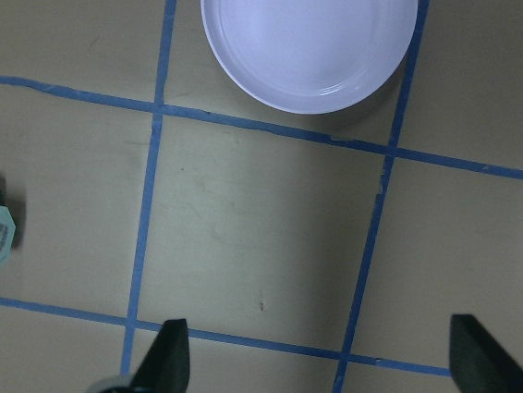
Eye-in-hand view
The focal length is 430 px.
In the pointing direction, the distance still to close between the jaws and the plate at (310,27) is 280 millimeters.
